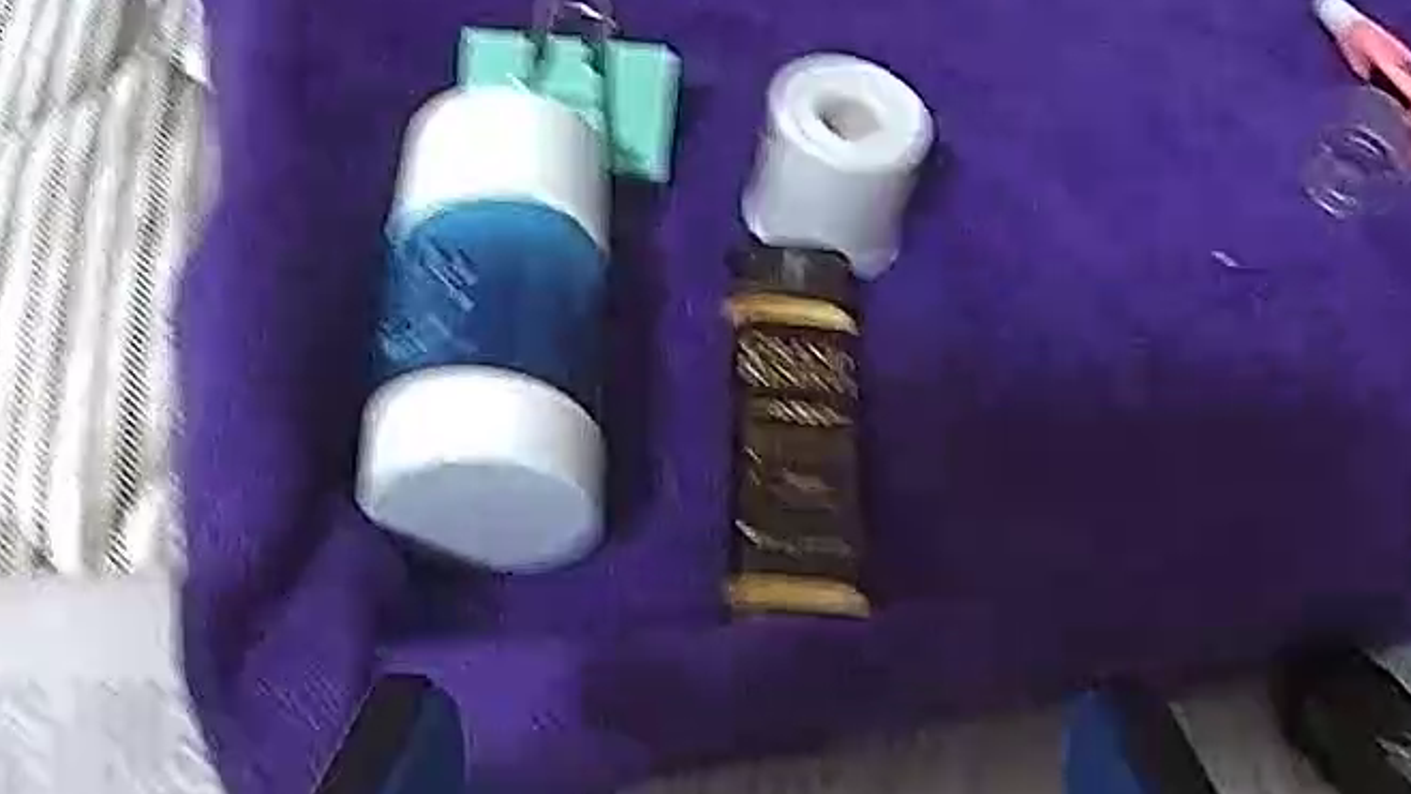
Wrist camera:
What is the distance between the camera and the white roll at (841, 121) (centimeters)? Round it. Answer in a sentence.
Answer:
The depth of the white roll at (841, 121) is 25 cm.
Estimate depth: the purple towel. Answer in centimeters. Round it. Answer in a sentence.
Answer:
From where the picture was taken, the purple towel is about 25 cm away.
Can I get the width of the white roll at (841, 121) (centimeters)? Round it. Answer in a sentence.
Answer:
To fit around the white roll at (841, 121), the fingers should spread 3 cm.
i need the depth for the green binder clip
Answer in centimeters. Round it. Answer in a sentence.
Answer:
Measured from the camera, the green binder clip is 25 cm away.
